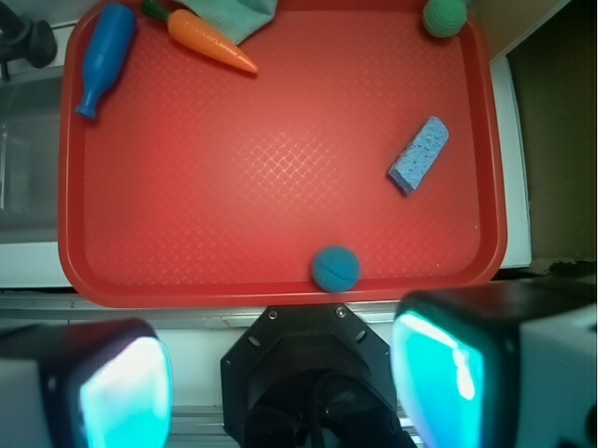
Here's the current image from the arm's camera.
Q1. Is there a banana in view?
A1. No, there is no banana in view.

Q2. For this image, determine the depth of pixel (196, 235). Use mm. Digits only.
A2. 281

Q3. Give me the range from the camera to the red tray at (281, 271). Use mm. Digits only.
A3. 280

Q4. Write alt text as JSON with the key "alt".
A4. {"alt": "Top-down view of a red tray with a carrot, balls, a sponge and other small items, with gripper fingers at the bottom edge"}

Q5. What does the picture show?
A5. A robot gripper's camera looks down at a red tray holding a blue bottle or pin-shaped object, a carrot, a greenish cloth, a green ball, a blue sponge and a blue ball.

